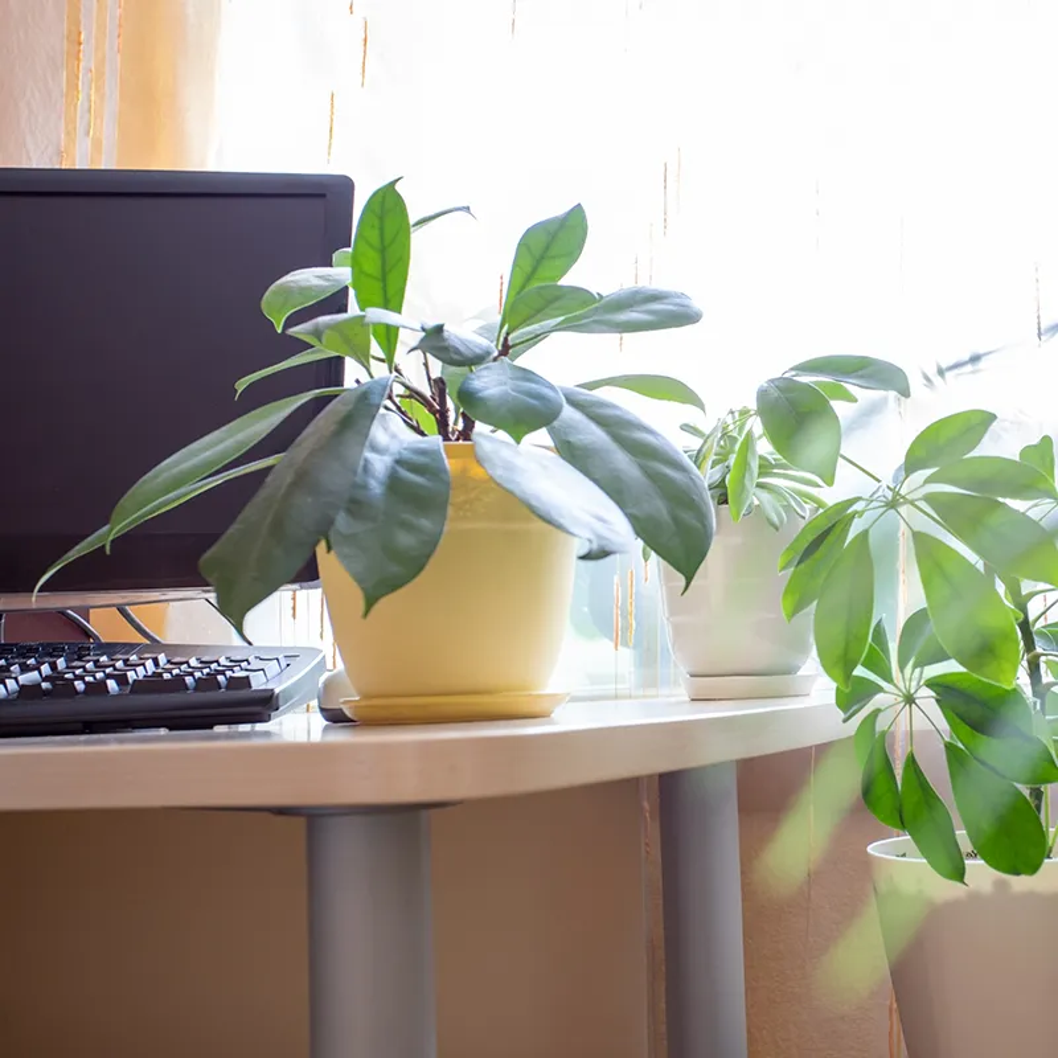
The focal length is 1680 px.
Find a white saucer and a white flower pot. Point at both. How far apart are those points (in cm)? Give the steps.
White saucer: pixel (747, 687), depth ≈ 137.3 cm
White flower pot: pixel (738, 612), depth ≈ 137.6 cm
Offset in the image plane ≈ 6.1 cm
Depth offset = 137.6 - 137.3 = 0.3 cm
Straight-line distance = √(offset in the image plane² + depth offset²) = √(6.1² + 0.3²) = 6.1 cm
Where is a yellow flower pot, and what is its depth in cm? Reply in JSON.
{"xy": [460, 615], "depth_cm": 99.5}
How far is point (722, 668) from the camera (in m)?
1.381
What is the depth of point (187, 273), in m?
1.415
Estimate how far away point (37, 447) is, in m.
1.387
